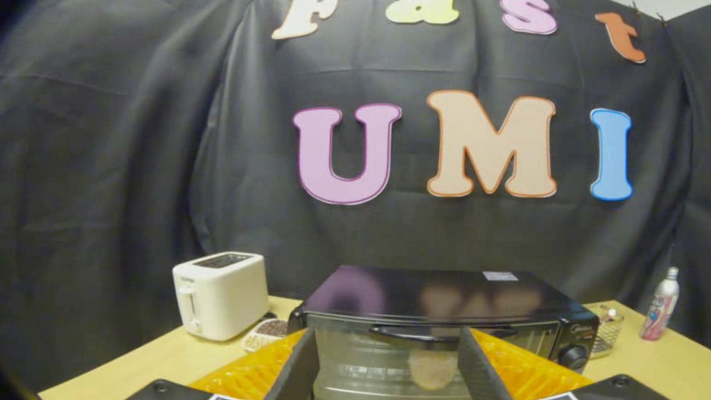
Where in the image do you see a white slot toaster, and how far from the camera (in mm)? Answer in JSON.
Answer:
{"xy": [221, 294], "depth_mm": 467}

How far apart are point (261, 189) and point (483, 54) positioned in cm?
76.8

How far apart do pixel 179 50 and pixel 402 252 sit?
3.273 ft

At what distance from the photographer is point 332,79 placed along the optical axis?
0.79 metres

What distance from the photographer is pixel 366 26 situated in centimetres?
78.4

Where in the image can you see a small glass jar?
(607, 329)

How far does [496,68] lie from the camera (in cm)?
68.7

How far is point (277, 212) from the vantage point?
816 millimetres

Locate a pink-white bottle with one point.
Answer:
[661, 304]

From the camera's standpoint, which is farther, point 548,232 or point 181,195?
point 181,195

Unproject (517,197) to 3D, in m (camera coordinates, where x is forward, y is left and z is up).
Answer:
(0.673, -0.405, 0.011)

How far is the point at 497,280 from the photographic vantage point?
14.71 inches

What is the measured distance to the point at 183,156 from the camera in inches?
31.89

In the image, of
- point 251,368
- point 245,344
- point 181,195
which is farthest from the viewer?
point 181,195

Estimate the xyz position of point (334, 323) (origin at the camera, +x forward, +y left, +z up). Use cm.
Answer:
(26.0, 2.3, -13.3)

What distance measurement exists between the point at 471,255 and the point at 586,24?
3.315ft

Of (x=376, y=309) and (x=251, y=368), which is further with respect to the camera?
(x=376, y=309)

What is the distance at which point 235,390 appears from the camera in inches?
3.05

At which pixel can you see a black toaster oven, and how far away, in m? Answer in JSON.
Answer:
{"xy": [435, 333], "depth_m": 0.239}

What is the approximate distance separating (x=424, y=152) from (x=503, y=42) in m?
0.47

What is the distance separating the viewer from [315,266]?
2.594 feet

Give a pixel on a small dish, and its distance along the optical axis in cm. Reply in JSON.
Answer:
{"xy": [266, 333], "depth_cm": 49.6}
